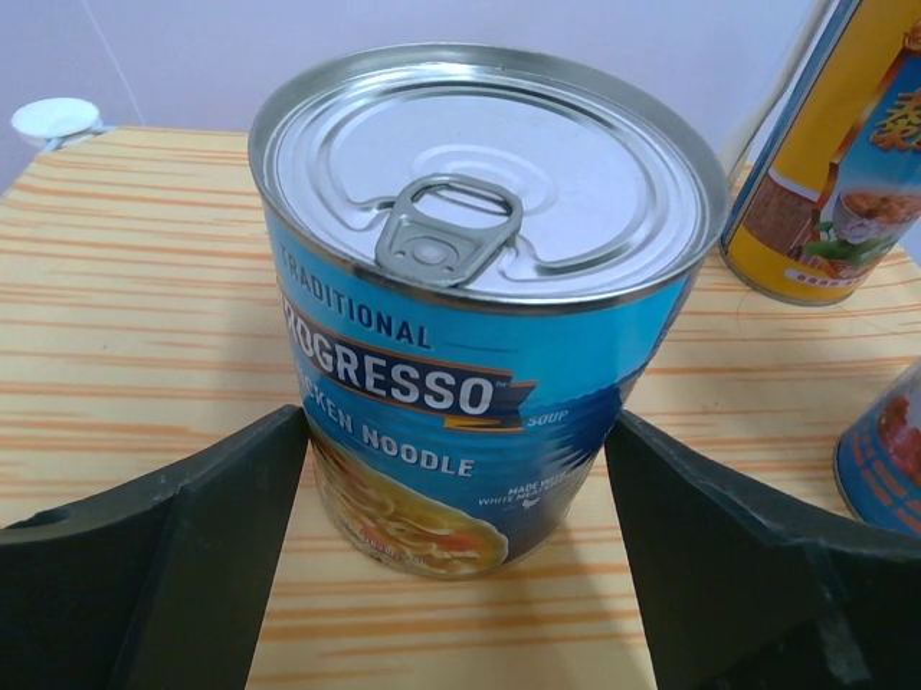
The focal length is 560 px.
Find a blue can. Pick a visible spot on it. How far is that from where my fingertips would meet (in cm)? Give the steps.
Where the fingertips would meet: at (450, 423), depth: about 14.9 cm
Blue can: at (497, 219), depth: about 8.7 cm
Forward = object depth - fingertip depth = 8.7 - 14.9 = -6.2 cm
Right of the fingertips: about 0.9 cm
Down from the fingertips: about -4.0 cm
Straight-line distance = sqrt(forward^2 + right^2 + down^2) = sqrt((-6.2)^2 + 0.9^2 + (-4.0)^2) = 7.4 cm
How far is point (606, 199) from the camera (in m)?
0.095
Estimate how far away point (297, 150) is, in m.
0.092
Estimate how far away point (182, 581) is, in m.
0.090
